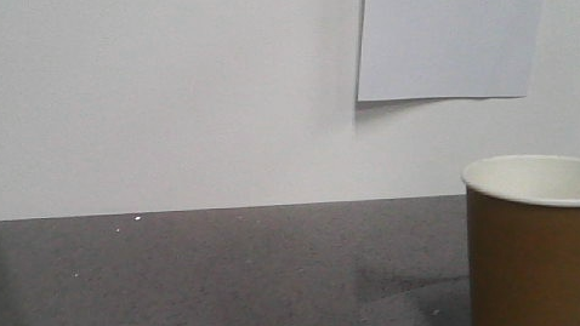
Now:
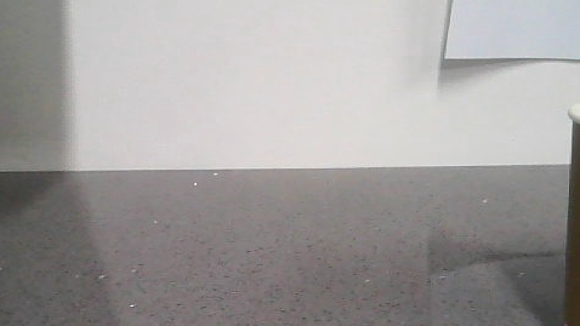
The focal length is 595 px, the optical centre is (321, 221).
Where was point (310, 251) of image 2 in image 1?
[235, 299]
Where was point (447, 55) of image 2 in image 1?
[360, 97]
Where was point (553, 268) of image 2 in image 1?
[465, 304]
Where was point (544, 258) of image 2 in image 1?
[457, 293]
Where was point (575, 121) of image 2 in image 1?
[467, 186]
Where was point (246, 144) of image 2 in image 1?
[170, 186]
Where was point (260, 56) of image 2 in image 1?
[180, 99]
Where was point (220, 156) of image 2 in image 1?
[143, 199]
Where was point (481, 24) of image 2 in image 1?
[392, 68]
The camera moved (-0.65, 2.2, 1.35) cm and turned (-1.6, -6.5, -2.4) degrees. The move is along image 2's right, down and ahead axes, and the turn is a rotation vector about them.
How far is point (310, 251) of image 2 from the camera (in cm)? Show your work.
In image 1: (235, 299)
Lens distortion: small
With the camera's turn undone = (235, 299) rotated by (1.6, 6.5, 2.4) degrees = (300, 279)
Shift in y = 279 - 251 = 28 px
Pixels from centre = 279 - 221 = 58 px
Depth = (focal length · move down - pixels from centre · move ahead) / shift = (595 · 2.2 - 58 · 1.35) / 28 = (1309 - 78.3) / 28 = 1230.7 / 28 = 44.0 cm
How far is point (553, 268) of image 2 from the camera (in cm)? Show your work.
In image 1: (465, 304)
Lens distortion: small
With the camera's turn undone = (465, 304) rotated by (1.6, 6.5, 2.4) degrees = (535, 297)
Shift in y = 297 - 268 = 29 px
Pixels from centre = 297 - 221 = 76 px
Depth = (focal length · move down - pixels from centre · move ahead) / shift = (595 · 2.2 - 76 · 1.35) / 29 = (1309 - 102.6) / 29 = 1206.4 / 29 = 41.6 cm
